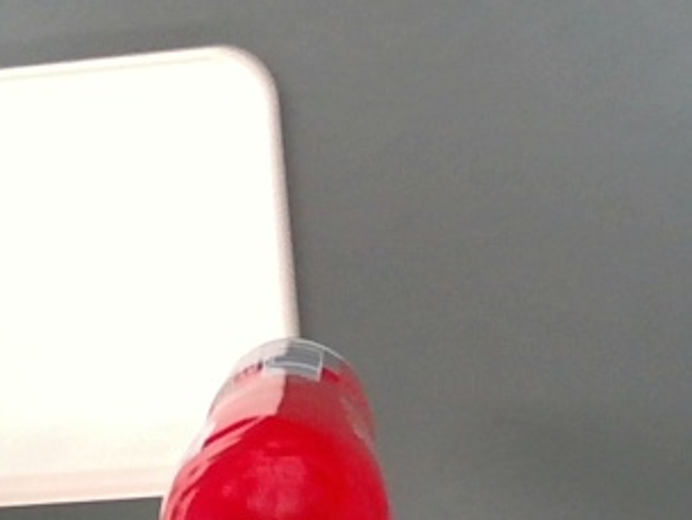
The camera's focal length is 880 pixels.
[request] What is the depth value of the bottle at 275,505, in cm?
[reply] Estimated at 17.1 centimeters.
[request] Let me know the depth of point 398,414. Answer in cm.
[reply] It's roughly 50.6 centimeters from the lens.
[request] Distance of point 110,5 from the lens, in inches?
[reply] Maybe 19.4 inches.
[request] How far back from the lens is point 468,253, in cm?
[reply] Looks like 50.5 centimeters.
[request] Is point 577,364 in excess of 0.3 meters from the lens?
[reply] yes
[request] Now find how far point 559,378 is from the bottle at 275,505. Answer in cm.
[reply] It's about 36.4 centimeters.
